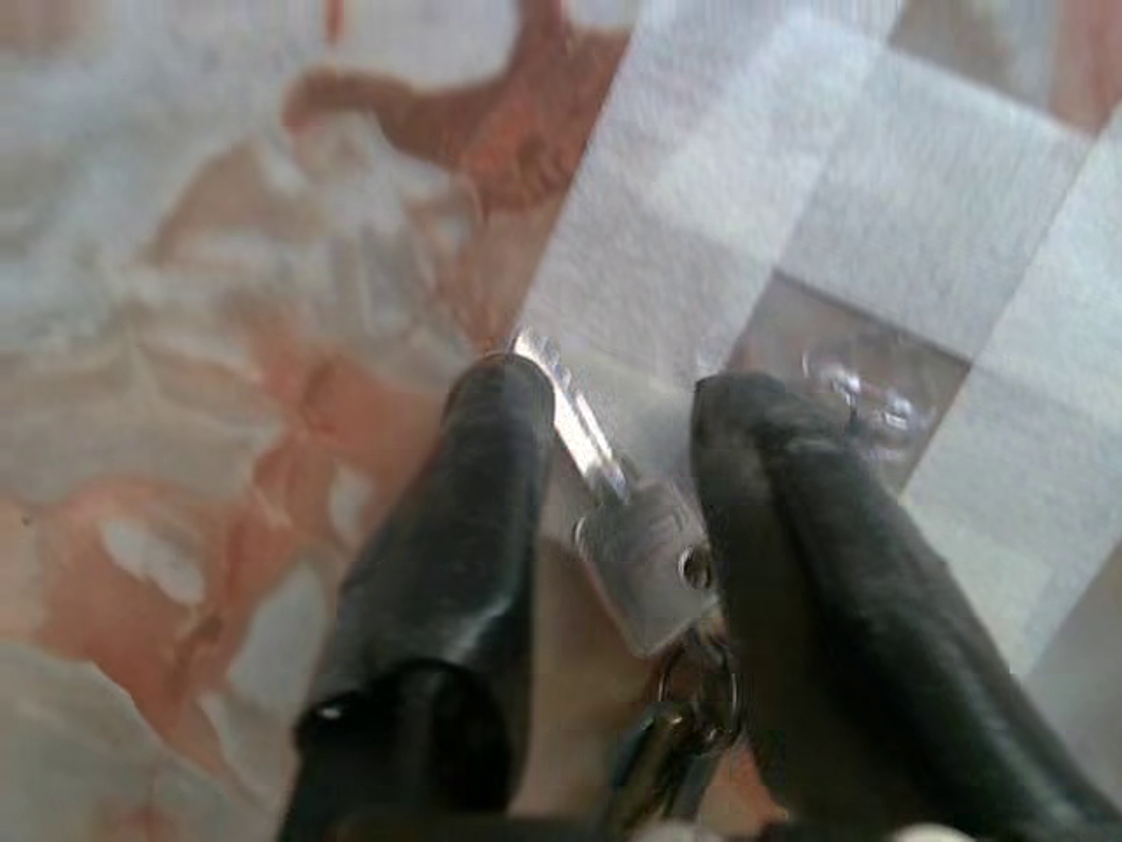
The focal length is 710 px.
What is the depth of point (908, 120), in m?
0.10
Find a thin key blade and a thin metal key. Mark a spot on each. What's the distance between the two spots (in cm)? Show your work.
Thin key blade: pixel (579, 428), depth ≈ 11.7 cm
Thin metal key: pixel (640, 539), depth ≈ 11.7 cm
Offset across the image ≈ 2.1 cm
Depth offset = 11.7 - 11.7 = 0.0 cm
Total distance = √(offset across the image² + depth offset²) = √(2.1² + 0.0²) = 2.1 cm
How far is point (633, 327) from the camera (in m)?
0.11
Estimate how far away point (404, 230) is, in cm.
11.6
